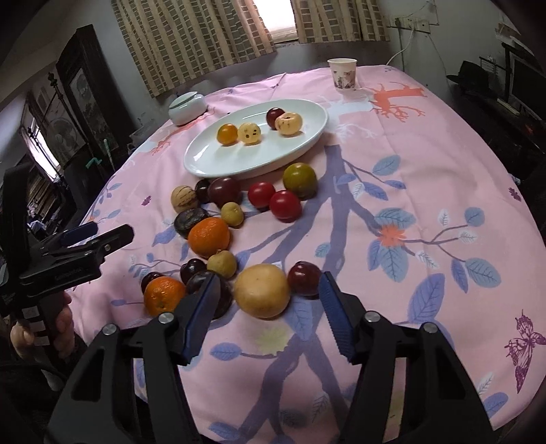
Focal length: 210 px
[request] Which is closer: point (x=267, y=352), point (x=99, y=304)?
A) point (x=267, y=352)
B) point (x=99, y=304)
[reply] A
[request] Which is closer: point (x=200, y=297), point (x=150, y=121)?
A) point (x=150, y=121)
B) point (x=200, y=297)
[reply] B
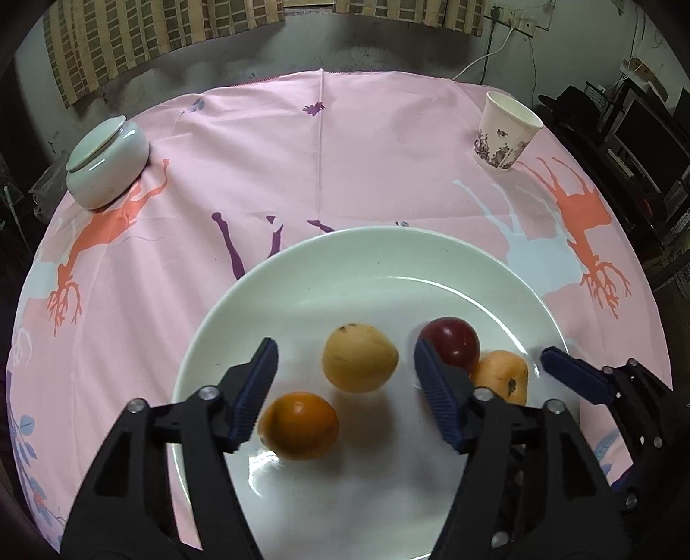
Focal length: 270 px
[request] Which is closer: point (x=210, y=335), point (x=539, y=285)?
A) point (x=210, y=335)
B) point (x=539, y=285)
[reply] A
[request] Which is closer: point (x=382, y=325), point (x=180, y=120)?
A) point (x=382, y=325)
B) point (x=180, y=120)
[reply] A
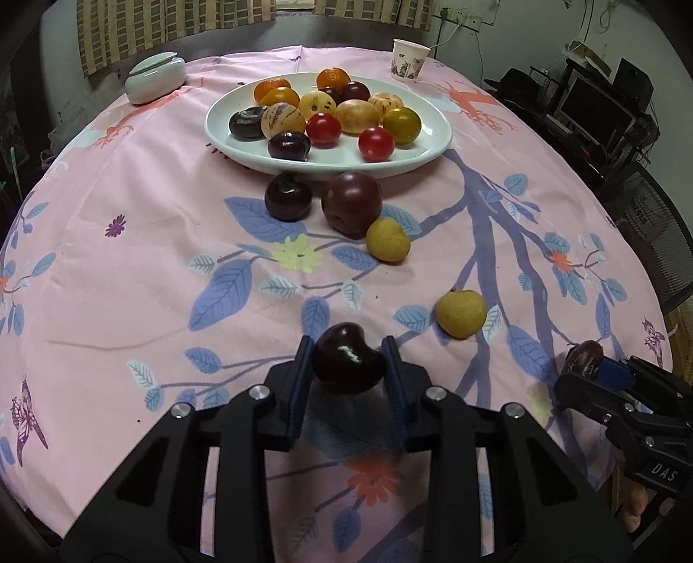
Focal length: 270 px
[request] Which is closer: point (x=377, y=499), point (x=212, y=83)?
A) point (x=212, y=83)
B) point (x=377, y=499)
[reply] B
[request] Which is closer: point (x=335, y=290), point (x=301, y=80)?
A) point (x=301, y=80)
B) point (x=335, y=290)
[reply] B
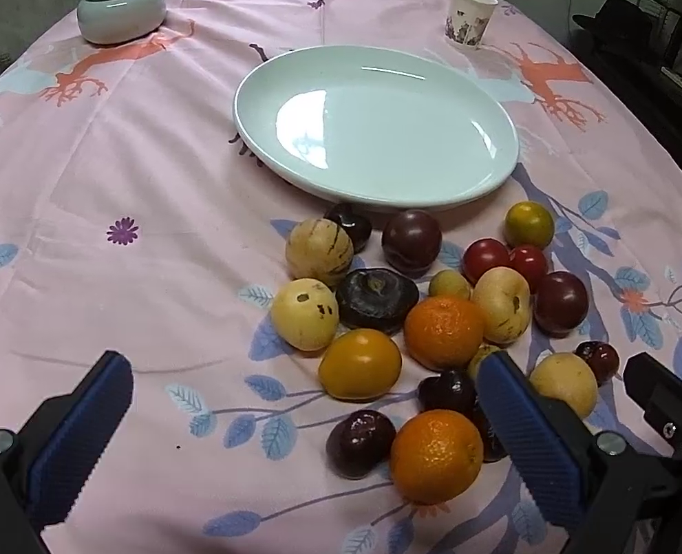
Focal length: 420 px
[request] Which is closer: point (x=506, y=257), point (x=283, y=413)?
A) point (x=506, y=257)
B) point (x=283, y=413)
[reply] B
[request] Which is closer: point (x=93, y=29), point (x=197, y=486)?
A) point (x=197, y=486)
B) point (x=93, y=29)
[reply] A
